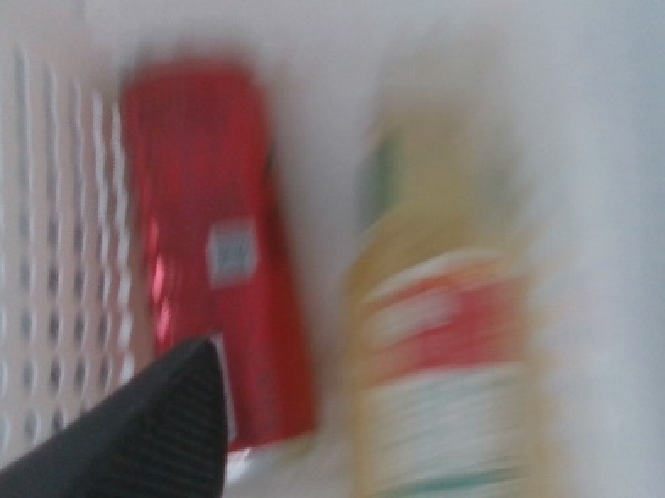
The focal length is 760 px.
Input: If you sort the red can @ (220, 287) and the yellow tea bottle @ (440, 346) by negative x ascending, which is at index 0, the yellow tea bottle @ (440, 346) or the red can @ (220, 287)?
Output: the yellow tea bottle
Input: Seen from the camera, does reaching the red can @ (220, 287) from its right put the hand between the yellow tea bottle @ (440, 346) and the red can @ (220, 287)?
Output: yes
